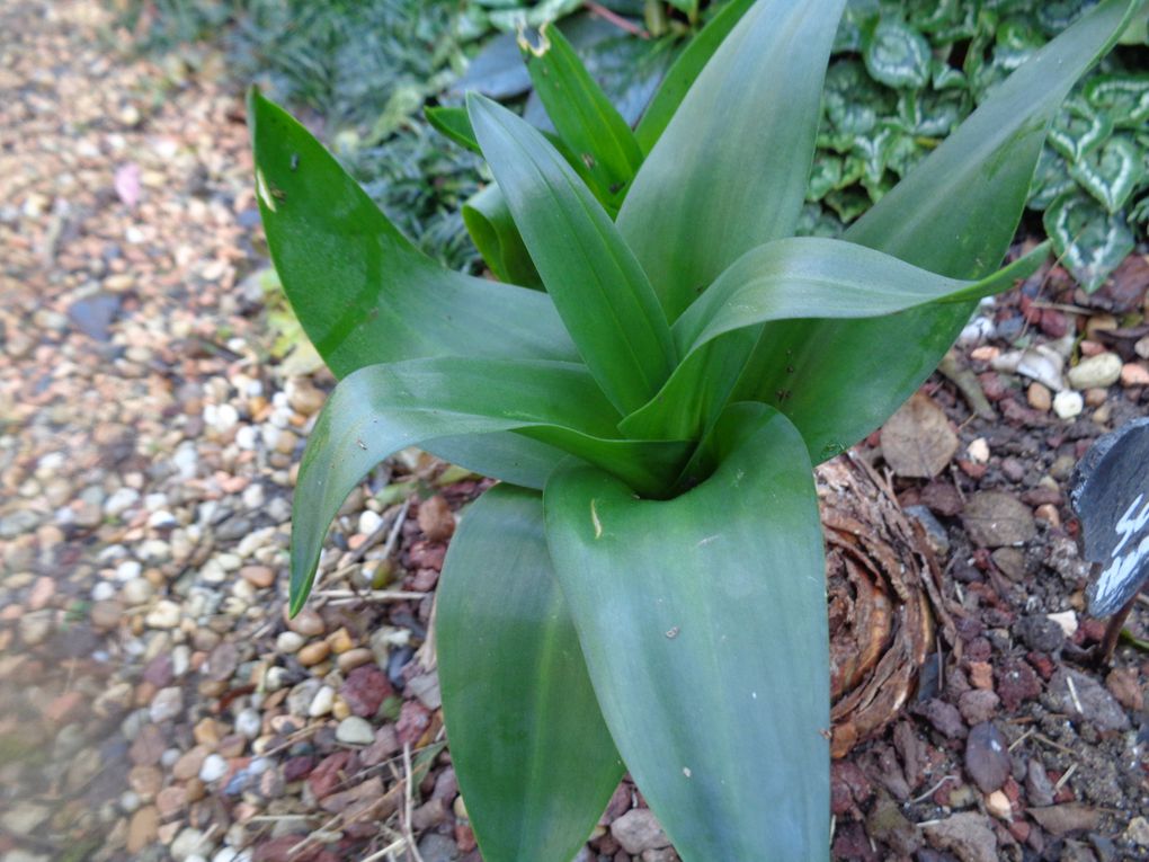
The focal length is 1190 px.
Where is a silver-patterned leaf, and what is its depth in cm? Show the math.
Position in the image: (1087, 238)
Edge pixels: (1060, 196), (1110, 272)
Span in pixels = sqrt((1110 - 1060)^2 + (272 - 196)^2) = 91 px
Actual span ≈ 3.9 cm
Distance = focal length * actual span / span in pixels = 1190 * 3.9 / 91 = 51.0 cm
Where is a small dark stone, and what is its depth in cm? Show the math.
Position in the image: (987, 757)
Edge pixels: (983, 722), (990, 792)
Span in pixels = sqrt((990 - 983)^2 + (792 - 722)^2) = 70 px
Actual span ≈ 2.4 cm
Distance = focal length * actual span / span in pixels = 1190 * 2.4 / 70 = 40.8 cm
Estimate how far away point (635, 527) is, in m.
0.316
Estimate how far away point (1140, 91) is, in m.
0.526
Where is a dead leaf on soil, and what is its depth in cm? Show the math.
Position in the image: (918, 440)
Edge pixels: (916, 477), (920, 393)
Span in pixels = sqrt((920 - 916)^2 + (477 - 393)^2) = 84 px
Actual span ≈ 3.5 cm
Distance = focal length * actual span / span in pixels = 1190 * 3.5 / 84 = 49.6 cm
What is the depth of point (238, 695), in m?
0.479
